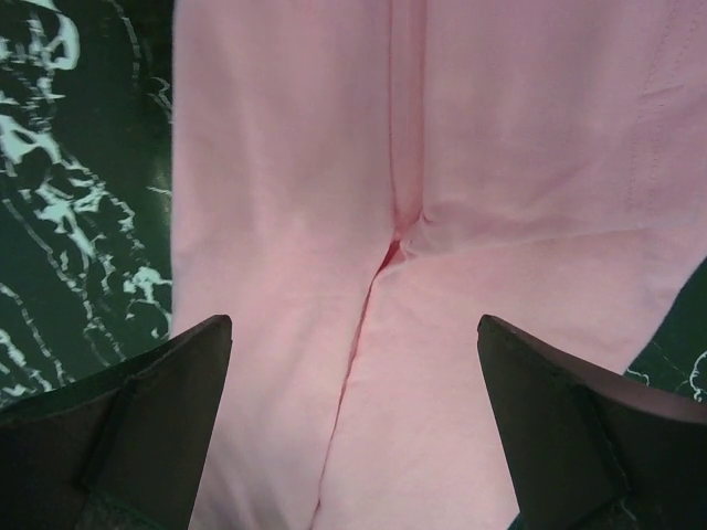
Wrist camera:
> Tell the distance of the fingers tips to the pink cloth at (x=514, y=140). Measure in inches. Just the number.
3.7
